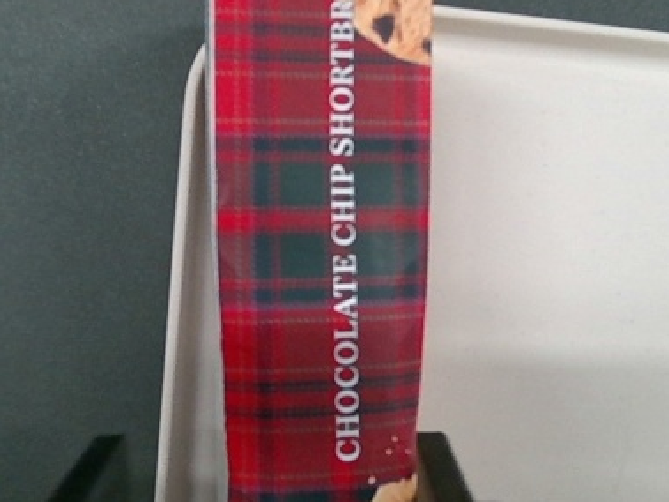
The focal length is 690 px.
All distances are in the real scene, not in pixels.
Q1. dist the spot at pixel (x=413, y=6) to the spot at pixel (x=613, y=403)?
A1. 15.2 centimeters

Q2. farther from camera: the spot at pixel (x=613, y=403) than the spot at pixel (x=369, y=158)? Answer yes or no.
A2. Yes

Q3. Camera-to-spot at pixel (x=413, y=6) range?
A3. 13.6 centimeters

